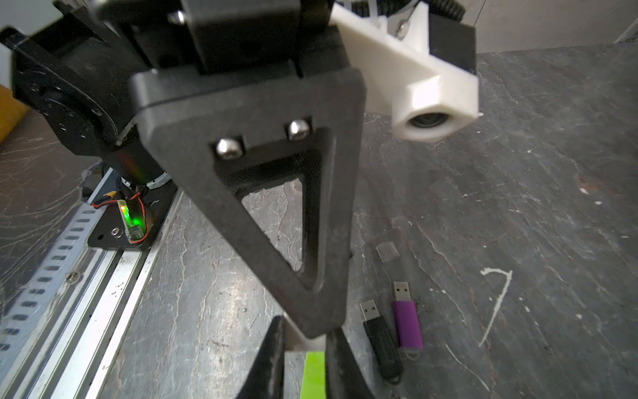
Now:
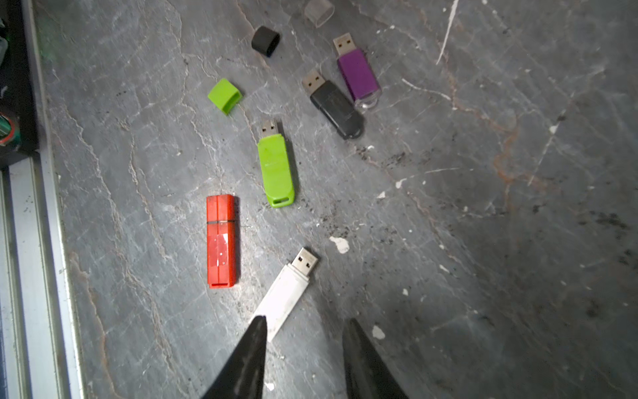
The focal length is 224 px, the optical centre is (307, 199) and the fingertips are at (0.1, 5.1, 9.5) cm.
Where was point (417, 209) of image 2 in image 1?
out of view
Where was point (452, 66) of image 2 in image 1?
[493, 356]
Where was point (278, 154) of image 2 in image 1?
[321, 364]
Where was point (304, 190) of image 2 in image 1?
out of view
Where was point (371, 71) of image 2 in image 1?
[419, 324]
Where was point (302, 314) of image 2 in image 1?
out of view
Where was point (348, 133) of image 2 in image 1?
[387, 375]
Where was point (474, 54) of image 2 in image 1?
[516, 355]
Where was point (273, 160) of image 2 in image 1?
[317, 368]
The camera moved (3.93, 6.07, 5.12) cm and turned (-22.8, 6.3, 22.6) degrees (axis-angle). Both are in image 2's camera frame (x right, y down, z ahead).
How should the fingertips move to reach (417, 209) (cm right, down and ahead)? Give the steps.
Match in image 1: out of view, so can't triangulate
Depth by eye ≈ 14.0 cm
Right of the camera = (x - centre x) · depth / focal length = (417 - 307) · 14.0 / 224 = 6.9 cm
Down from the camera = (y - centre y) · depth / focal length = (209 - 199) · 14.0 / 224 = 0.6 cm
Offset = (right, down, depth) - fingertips = (6.9, 0.6, 14.0) - (0.1, 5.1, 9.5) = (6.8, -4.5, 4.5) cm
Would closing now pinch that exact spot? no
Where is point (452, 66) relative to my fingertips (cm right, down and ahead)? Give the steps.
Match in image 1: (493, 356)
Lens distortion: small, but non-square pixels can throw off triangulation
Depth by eye ≈ 14.9 cm
Right of the camera ≈ 9.7 cm
Down from the camera ≈ -8.3 cm
Offset = (right, down, depth) - fingertips = (9.7, -8.3, 14.9) - (0.1, 5.1, 9.5) = (9.6, -13.4, 5.4) cm
Would closing now pinch that exact spot? no
